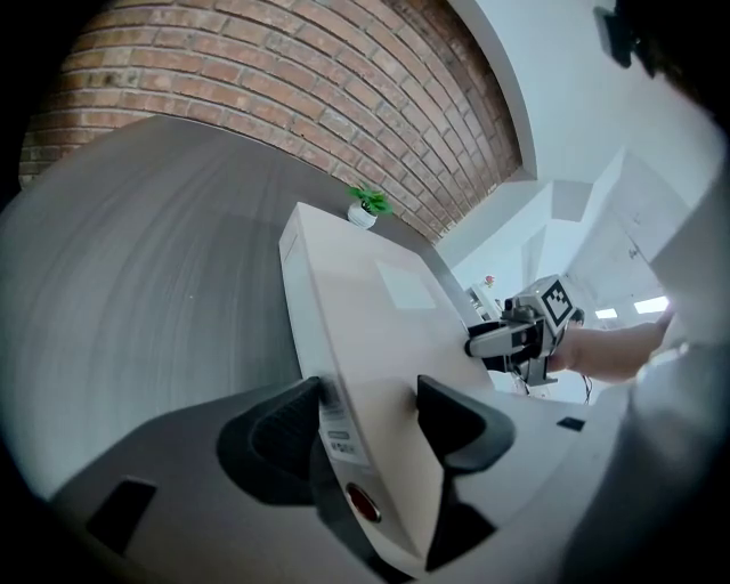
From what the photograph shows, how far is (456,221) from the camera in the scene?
0.857 m

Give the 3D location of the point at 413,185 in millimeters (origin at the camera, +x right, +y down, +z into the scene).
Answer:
(196, -440, 616)

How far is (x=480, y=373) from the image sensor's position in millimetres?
150

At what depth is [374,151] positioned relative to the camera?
1.549 feet

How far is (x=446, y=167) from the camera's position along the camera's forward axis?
1.877 feet

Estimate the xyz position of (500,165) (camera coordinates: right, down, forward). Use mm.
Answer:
(659, -624, 593)

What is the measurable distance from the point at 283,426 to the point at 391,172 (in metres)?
0.715

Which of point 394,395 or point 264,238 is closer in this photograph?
point 394,395

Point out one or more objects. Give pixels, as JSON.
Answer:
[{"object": "brick wall", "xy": [285, 80]}]

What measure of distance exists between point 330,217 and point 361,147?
50.7 centimetres

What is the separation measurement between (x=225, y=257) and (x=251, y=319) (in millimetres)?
68

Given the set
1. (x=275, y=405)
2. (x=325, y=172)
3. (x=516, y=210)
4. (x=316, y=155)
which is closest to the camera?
(x=275, y=405)

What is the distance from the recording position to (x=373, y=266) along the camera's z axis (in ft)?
0.451

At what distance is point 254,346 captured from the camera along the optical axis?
0.363 feet

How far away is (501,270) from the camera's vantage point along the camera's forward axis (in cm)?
156.4

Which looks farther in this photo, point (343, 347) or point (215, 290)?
point (215, 290)

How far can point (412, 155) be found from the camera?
1.674 ft

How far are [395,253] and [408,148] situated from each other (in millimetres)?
571
